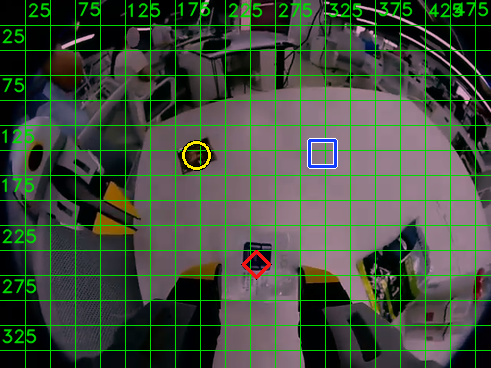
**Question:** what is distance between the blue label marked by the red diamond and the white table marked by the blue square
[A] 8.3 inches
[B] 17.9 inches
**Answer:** [A]

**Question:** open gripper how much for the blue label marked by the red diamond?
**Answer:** 0.8 inches

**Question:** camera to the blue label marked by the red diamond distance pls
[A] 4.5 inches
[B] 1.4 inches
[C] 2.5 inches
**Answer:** [A]

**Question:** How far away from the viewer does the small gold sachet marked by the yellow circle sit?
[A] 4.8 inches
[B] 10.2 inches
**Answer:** [B]

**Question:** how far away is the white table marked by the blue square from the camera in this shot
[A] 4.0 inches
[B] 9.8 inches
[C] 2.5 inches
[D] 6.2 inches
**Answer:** [B]

